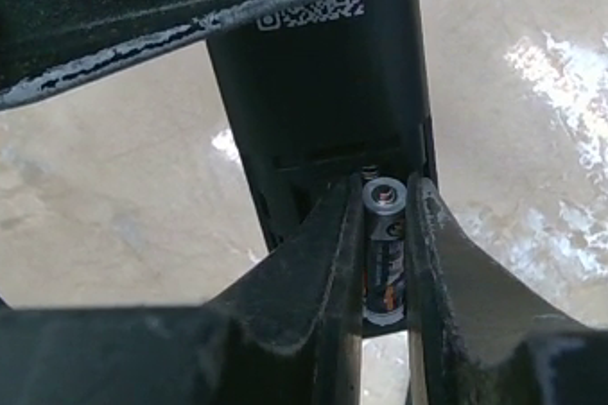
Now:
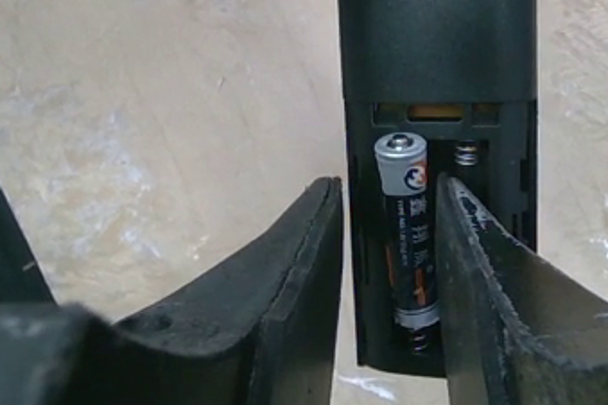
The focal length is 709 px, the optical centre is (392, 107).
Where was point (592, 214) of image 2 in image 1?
[534, 58]
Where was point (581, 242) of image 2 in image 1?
[525, 92]
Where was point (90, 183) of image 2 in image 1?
out of view
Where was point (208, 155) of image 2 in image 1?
hidden
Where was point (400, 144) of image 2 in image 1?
moved
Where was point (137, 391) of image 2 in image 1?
on the gripper
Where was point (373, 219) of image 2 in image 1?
moved
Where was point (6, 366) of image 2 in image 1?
on the gripper
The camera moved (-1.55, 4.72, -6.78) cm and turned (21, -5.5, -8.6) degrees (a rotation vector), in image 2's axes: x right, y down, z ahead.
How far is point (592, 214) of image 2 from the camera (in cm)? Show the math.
Match in image 1: (534, 58)
Lens distortion: small
With the camera's turn undone = (534, 58) rotated by (-21, 5.5, 8.6) degrees = (602, 355)
Shift in y = 355 − 214 = 141 px
Pixels from centre = 355 − 107 = 248 px
Depth = (focal length × move down − pixels from centre × move ahead) ÷ shift = (709 × 4.72 − 248 × (-6.78)) ÷ 141 = (3346.48 − (-1681.44)) ÷ 141 = 5027.92 ÷ 141 = 35.7 cm
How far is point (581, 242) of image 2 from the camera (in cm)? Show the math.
Match in image 1: (525, 92)
Lens distortion: small
With the camera's turn undone = (525, 92) rotated by (-21, 5.5, 8.6) degrees = (589, 393)
Shift in y = 393 − 242 = 151 px
Pixels from centre = 393 − 107 = 286 px
Depth = (focal length × move down − pixels from centre × move ahead) ÷ shift = (709 × 4.72 − 286 × (-6.78)) ÷ 151 = (3346.48 − (-1939.08)) ÷ 151 = 5285.56 ÷ 151 = 35.0 cm
